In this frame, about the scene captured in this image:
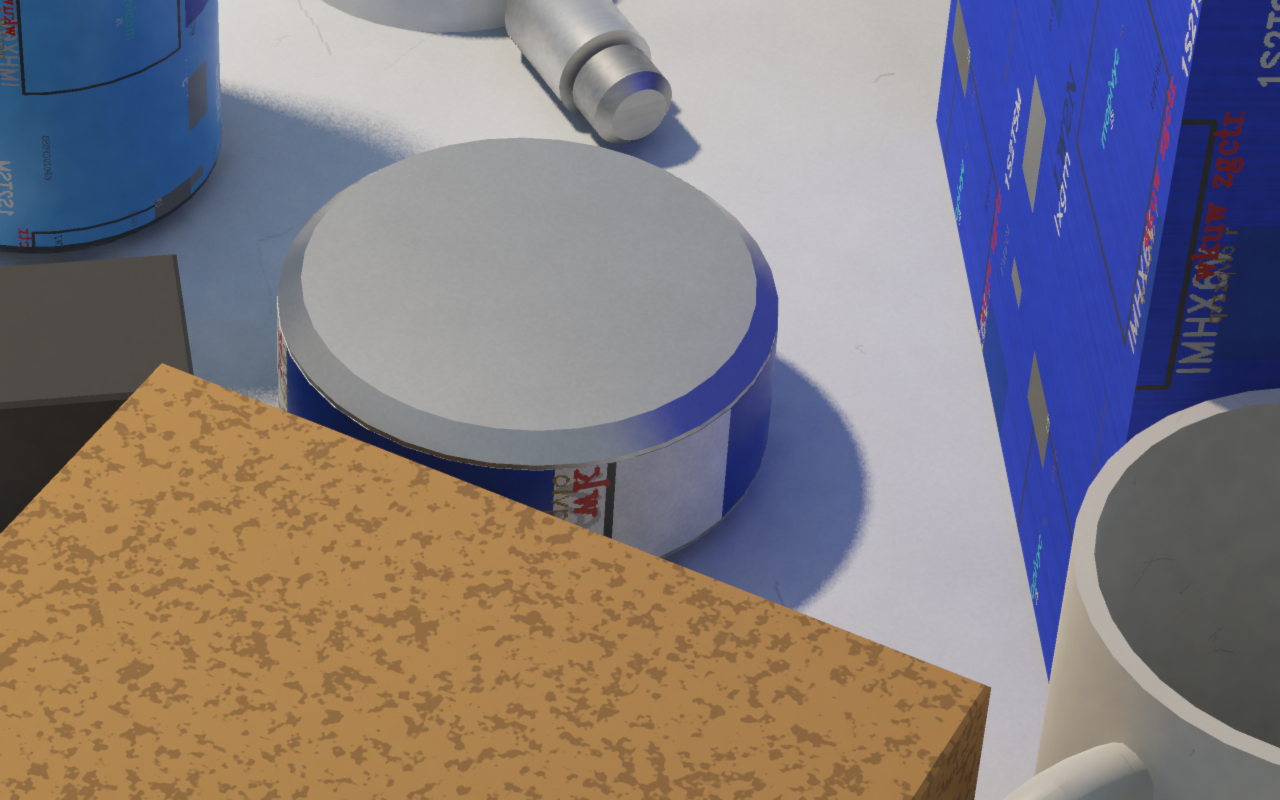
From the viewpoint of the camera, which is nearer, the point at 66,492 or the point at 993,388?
the point at 66,492

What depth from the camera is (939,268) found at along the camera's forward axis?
749mm

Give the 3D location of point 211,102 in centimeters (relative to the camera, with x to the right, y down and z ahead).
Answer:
(-7.8, -5.4, 74.4)

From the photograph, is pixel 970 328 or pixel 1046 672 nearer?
pixel 1046 672

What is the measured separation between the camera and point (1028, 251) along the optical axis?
0.684m

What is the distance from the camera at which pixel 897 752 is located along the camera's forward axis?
603 millimetres

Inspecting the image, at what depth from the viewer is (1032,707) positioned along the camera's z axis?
26.22 inches

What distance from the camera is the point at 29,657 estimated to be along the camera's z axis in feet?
1.996

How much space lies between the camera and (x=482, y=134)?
773 millimetres

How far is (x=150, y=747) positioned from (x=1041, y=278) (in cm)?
17.3

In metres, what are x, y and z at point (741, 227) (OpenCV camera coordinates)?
(0.018, -0.030, 0.704)

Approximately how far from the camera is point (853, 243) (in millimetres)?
754

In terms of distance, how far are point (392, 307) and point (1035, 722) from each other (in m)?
0.127

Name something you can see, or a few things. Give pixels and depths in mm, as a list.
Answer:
- can (540, 333): 676 mm

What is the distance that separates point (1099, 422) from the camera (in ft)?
2.049

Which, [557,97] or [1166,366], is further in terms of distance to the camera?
[557,97]

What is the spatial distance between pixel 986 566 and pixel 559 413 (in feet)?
0.268

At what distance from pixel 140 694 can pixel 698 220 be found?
0.487ft
